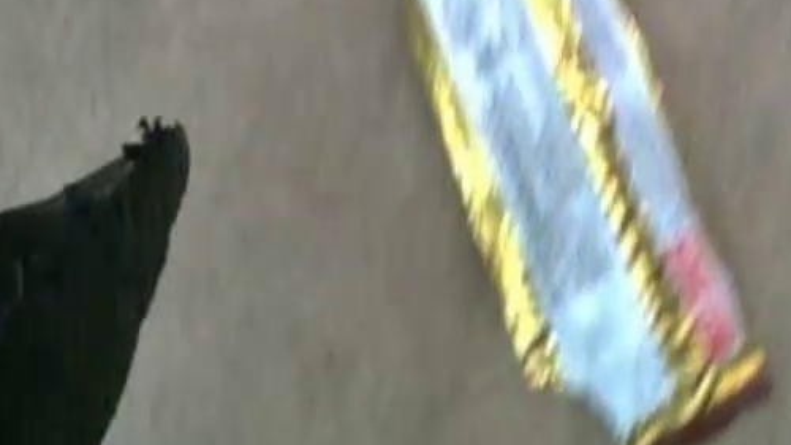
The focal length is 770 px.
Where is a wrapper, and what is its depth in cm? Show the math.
Pixel: (570, 201)
Edge pixels: (445, 148), (652, 69)
Size in pixels = √((652 − 445)² + (148 − 69)²) = 222 px
True size ≈ 7.5 cm
Depth = focal length × true size / size in pixels = 770 × 7.5 / 222 = 26.0 cm
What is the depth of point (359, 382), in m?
0.28
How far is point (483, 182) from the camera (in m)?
0.27
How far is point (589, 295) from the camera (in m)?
0.26
